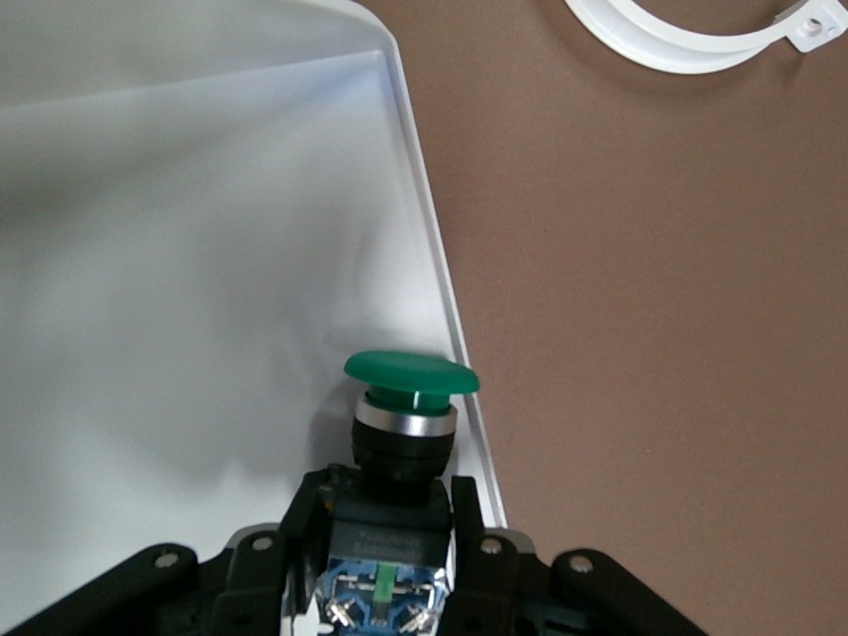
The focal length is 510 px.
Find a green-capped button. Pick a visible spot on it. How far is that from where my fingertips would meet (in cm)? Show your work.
Where the fingertips would meet: pixel (393, 506), depth ≈ 16.4 cm
Green-capped button: pixel (416, 383), depth ≈ 14.2 cm
Forward = object depth - fingertip depth = 14.2 - 16.4 = -2.2 cm
Right of the fingertips ≈ 0.8 cm
Down from the fingertips ≈ -4.2 cm
Straight-line distance = √(forward² + right² + down²) = √((-2.2)² + 0.8² + (-4.2)²) = 4.8 cm
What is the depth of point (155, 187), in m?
0.157
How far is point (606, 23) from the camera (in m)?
0.244
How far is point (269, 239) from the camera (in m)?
0.163
